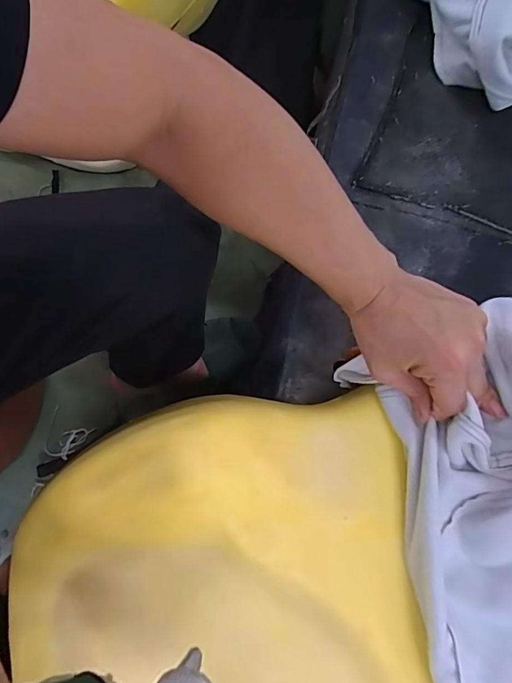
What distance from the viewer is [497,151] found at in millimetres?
604

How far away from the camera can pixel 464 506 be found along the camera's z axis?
1.370 feet

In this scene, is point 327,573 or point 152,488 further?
point 327,573

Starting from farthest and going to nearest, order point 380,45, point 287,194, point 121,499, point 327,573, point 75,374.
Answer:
point 75,374 > point 380,45 > point 327,573 > point 121,499 > point 287,194

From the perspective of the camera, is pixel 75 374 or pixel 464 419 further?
pixel 75 374

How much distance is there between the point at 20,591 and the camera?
16.86 inches

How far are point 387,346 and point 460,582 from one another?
8.48 inches

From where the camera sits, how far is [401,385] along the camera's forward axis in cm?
39.4

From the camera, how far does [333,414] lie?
0.440m

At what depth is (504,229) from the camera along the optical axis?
1.966 ft

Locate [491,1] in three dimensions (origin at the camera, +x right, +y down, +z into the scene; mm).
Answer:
(295, -432, 520)

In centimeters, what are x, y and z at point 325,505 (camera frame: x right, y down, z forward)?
(5.7, 14.3, 42.6)

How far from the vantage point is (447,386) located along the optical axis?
351 millimetres

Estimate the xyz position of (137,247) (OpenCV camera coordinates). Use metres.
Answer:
(-0.099, -0.079, 0.330)

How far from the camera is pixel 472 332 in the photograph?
1.119 ft

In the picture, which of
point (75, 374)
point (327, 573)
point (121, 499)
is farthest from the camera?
point (75, 374)

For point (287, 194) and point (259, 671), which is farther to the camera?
point (259, 671)

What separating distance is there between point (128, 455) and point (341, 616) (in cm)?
23.3

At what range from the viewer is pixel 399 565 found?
423 mm

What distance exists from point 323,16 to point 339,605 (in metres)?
1.132

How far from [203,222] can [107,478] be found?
9.01 inches

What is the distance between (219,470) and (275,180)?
23.3 cm

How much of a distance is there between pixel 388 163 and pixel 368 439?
376mm
